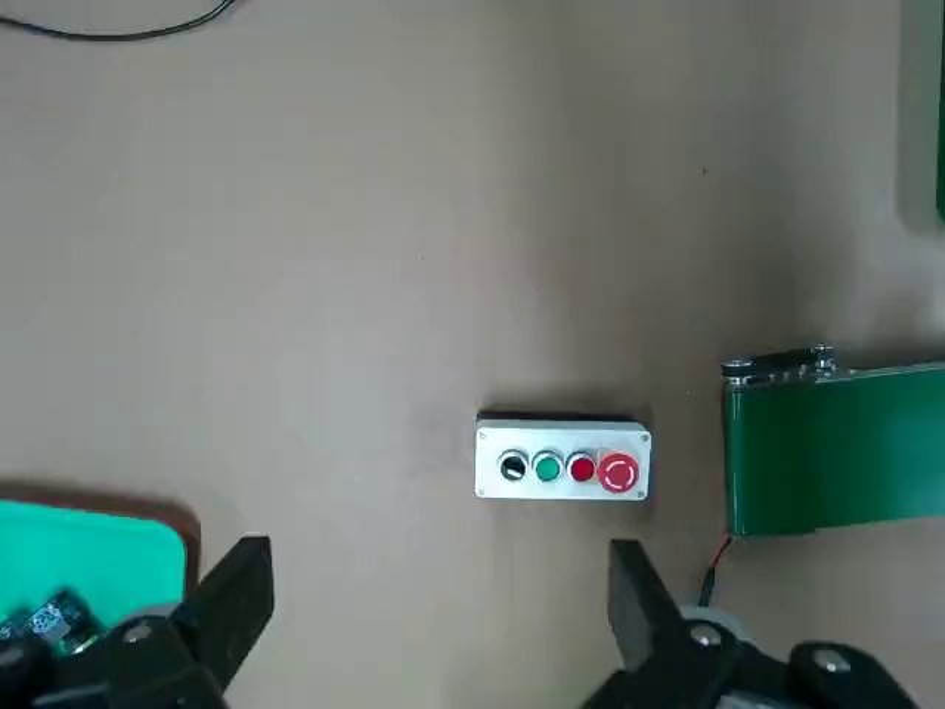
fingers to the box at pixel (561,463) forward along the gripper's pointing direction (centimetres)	39
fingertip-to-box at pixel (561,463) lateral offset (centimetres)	right: 8
